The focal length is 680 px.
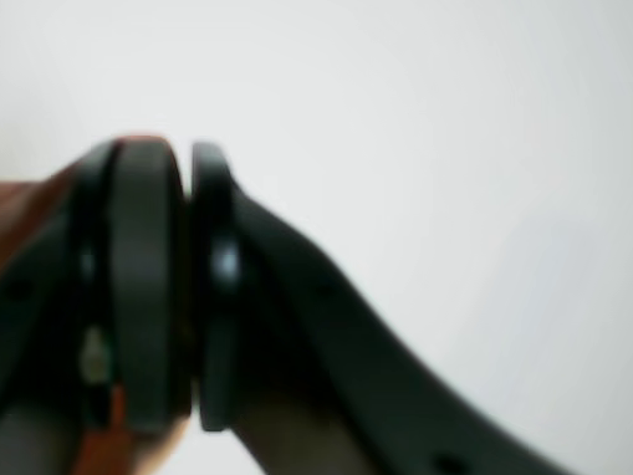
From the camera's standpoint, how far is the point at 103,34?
41.7 cm

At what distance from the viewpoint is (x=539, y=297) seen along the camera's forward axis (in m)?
0.584

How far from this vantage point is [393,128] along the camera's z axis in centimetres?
50.1

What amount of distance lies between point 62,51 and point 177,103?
0.270 feet

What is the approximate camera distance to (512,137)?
52.9 cm

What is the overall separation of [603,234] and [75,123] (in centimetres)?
40.7

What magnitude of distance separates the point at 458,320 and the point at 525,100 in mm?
174

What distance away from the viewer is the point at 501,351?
23.39 inches

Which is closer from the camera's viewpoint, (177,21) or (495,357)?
(177,21)

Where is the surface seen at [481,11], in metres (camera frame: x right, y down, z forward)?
(0.107, -0.152, 0.489)

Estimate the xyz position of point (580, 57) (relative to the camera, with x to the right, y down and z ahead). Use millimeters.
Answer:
(178, -126, 522)

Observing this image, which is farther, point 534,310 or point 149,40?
point 534,310

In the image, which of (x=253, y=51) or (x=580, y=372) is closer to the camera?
(x=253, y=51)

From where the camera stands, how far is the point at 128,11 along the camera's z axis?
0.418 m

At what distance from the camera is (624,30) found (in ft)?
1.722

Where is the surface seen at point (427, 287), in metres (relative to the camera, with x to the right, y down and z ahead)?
(0.080, 0.038, 0.555)

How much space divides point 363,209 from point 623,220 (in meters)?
0.205

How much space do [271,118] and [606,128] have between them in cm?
24.8

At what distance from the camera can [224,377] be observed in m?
0.100

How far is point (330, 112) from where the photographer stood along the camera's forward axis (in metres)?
0.482

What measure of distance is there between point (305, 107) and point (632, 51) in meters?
0.235
